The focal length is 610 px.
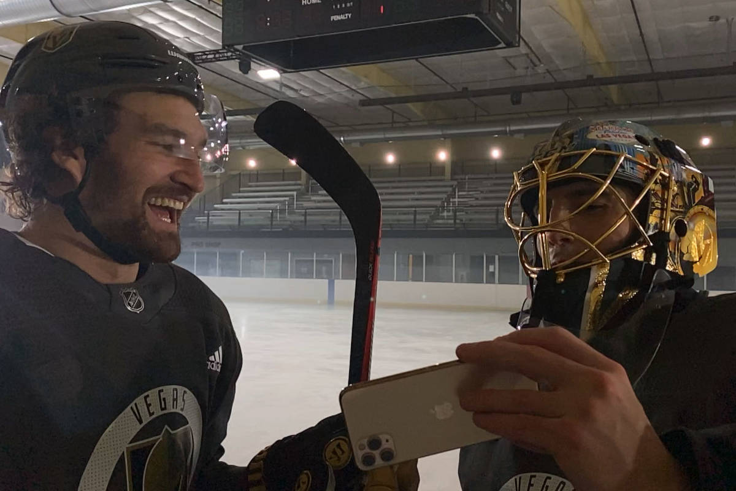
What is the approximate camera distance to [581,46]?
25.0 feet

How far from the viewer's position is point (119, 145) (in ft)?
2.66

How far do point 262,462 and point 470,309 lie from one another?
9.35 m

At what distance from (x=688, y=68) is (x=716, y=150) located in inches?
150

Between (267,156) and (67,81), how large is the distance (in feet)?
50.0

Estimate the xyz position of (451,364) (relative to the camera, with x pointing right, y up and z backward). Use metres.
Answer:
(0.06, -0.09, -0.46)

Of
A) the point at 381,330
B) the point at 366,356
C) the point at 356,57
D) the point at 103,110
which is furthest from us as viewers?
the point at 381,330

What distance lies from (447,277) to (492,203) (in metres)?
2.19

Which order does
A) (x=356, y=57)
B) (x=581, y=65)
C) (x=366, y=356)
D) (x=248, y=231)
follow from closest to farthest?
1. (x=366, y=356)
2. (x=356, y=57)
3. (x=581, y=65)
4. (x=248, y=231)

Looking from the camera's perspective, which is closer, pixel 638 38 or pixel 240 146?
pixel 638 38

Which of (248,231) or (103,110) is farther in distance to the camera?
(248,231)

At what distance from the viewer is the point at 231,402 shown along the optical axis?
102 centimetres

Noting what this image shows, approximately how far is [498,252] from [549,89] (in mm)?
3567

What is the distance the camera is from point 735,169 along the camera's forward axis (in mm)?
11125

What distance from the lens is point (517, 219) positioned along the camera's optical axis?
906 cm

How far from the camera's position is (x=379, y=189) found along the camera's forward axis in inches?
534

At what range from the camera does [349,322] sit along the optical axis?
7934 millimetres

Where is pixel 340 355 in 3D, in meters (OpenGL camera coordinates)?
(-0.24, -0.95, -5.29)

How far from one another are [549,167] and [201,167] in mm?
549

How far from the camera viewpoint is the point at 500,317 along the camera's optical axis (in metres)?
8.59

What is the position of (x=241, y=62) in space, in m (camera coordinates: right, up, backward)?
(-1.13, 1.64, -5.49)

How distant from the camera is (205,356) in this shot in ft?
2.99

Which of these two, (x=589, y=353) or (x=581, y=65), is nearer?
(x=589, y=353)
